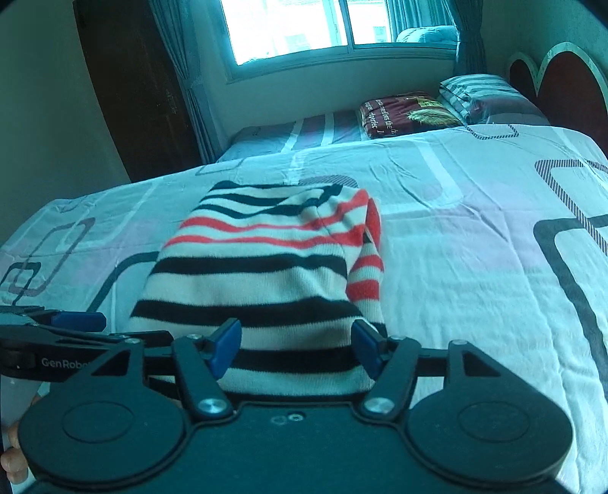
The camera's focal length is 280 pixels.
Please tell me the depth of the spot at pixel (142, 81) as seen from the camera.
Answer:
166.2 centimetres
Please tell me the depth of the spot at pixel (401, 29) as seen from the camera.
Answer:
210.4 centimetres
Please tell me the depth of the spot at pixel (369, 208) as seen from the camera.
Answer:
30.4 centimetres
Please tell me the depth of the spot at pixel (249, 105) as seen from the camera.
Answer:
179.5 centimetres
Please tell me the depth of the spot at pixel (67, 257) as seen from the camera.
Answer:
44.9 centimetres
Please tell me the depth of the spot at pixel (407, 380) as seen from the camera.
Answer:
6.7 centimetres
